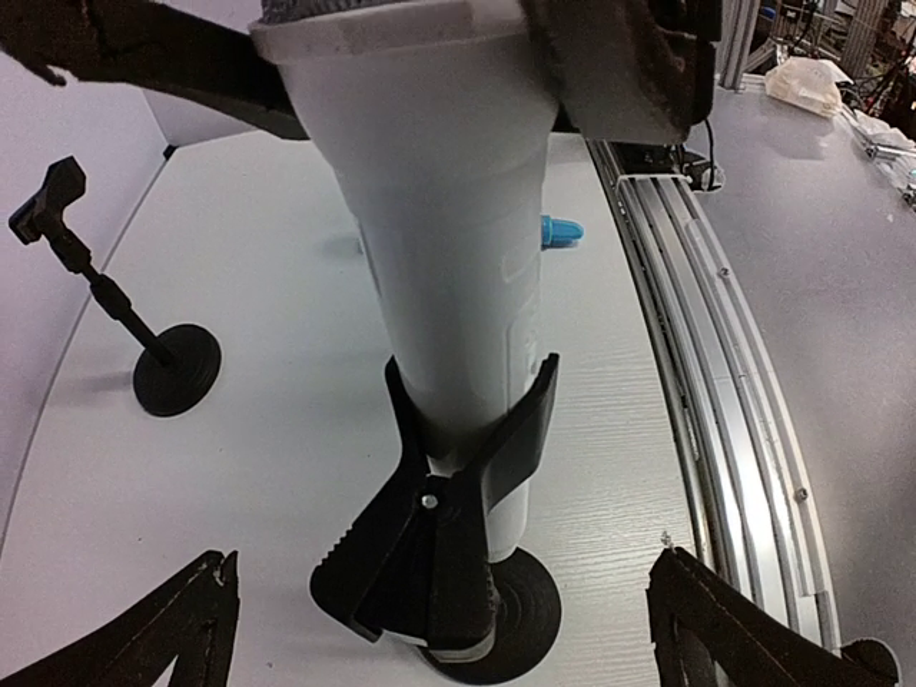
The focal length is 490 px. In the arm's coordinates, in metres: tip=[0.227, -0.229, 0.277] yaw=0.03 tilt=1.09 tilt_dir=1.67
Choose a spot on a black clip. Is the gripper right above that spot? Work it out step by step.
Black clip: at (408, 571)
Going straight down, the gripper lands at: (443, 587)
Gap right in the image ~ -0.007 m
Gap up in the image ~ 0.002 m
Image right, in the arm's axes = (cos(yaw), sin(yaw)) = (cos(0.03), sin(0.03)) = (1.000, 0.030)
Image up, in the arm's axes = (-sin(yaw), cos(yaw)) = (-0.030, 1.000)
Move = gap right * image right + gap up * image up = -0.007 * (1.000, 0.030) + 0.002 * (-0.030, 1.000) = (-0.007, 0.002) m
Target = tip + move = (0.227, -0.229) + (-0.007, 0.002) = (0.220, -0.227) m
Length of the move = sqrt((-0.007)**2 + 0.002**2) = 0.007 m
Lined up (within 0.02 m)? 0.007 < 0.02, so yes
